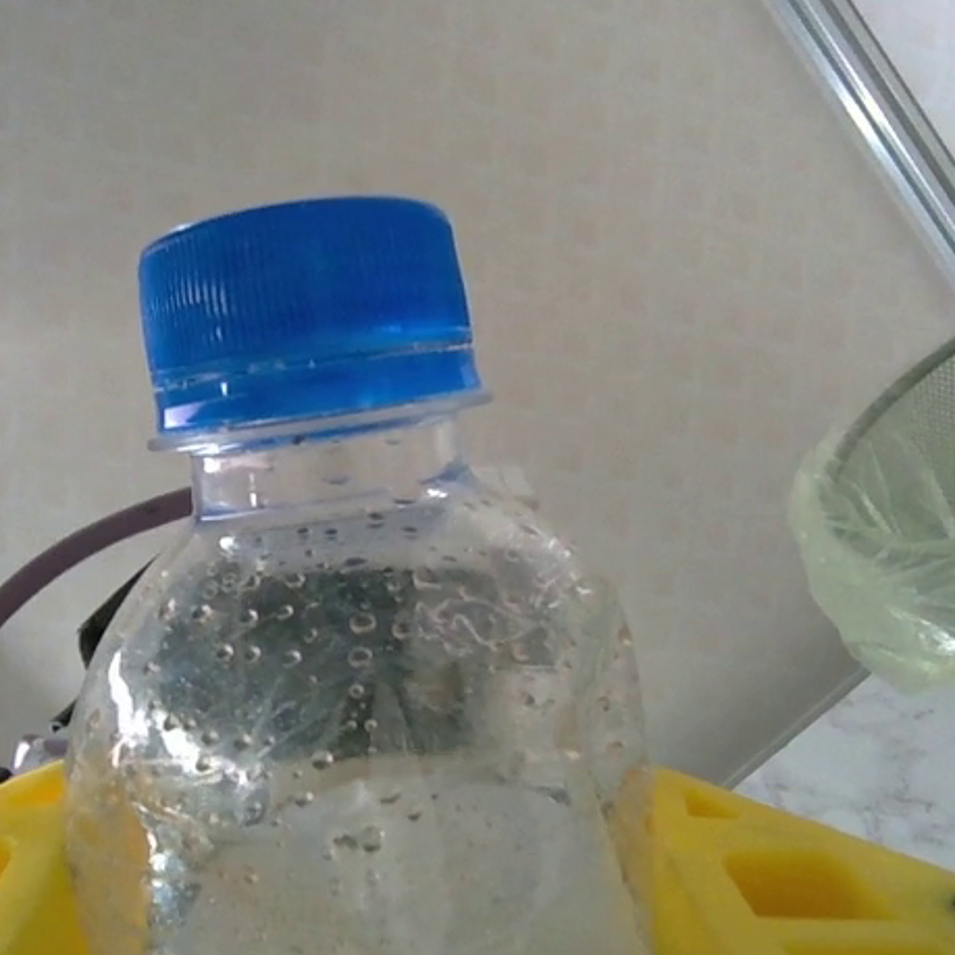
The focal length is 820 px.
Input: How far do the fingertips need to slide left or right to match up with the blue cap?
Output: Maybe 0.008 m to the left.
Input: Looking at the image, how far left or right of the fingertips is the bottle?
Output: Best guess: 0.009 m to the left.
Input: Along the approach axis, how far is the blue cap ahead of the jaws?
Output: Something like 0.009 m.
